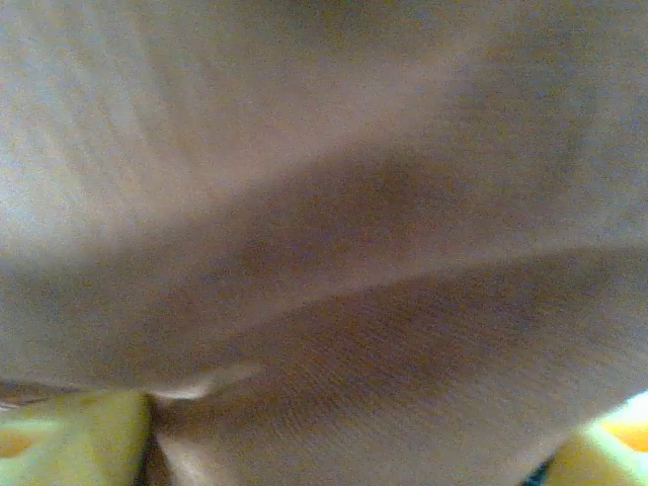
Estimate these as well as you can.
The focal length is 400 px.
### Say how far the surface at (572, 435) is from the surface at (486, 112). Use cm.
6.6

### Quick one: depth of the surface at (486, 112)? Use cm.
8.8

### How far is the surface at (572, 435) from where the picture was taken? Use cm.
6.9

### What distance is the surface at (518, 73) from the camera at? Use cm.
8.8

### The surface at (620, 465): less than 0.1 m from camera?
Yes.

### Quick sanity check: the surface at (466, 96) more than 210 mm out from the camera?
No.

